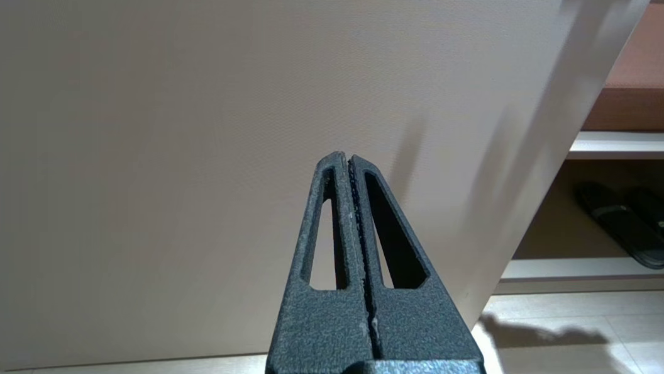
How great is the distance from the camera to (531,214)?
653 millimetres

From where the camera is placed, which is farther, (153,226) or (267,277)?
(267,277)

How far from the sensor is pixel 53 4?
369 mm

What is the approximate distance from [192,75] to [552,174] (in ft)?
1.663

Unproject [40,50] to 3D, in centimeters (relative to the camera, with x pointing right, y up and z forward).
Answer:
(-29.5, 13.9, 39.5)

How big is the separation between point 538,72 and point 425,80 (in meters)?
0.136

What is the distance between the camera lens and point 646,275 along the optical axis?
1006mm

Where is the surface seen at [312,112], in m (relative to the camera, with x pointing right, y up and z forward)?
(-0.024, 0.088, 0.483)

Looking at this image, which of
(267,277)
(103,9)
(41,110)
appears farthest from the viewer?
(267,277)

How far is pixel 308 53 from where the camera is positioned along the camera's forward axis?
43.4 centimetres

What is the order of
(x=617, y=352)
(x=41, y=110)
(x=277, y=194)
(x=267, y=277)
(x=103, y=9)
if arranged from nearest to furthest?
(x=103, y=9), (x=41, y=110), (x=277, y=194), (x=267, y=277), (x=617, y=352)

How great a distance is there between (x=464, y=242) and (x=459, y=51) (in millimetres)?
335

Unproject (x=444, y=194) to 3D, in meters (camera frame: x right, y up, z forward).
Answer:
(0.162, -0.010, 0.600)

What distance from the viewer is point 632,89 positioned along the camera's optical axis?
2.308 feet

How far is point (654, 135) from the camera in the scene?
0.756m

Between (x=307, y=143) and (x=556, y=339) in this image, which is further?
(x=556, y=339)

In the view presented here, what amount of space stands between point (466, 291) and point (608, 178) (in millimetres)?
754

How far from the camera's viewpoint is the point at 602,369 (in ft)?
2.908

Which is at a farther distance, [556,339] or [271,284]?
[556,339]

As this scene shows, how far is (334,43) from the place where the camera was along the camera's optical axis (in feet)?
1.415

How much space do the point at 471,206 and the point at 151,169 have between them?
0.455m

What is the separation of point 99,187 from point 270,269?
0.284m

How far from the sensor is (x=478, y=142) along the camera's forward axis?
0.545 meters
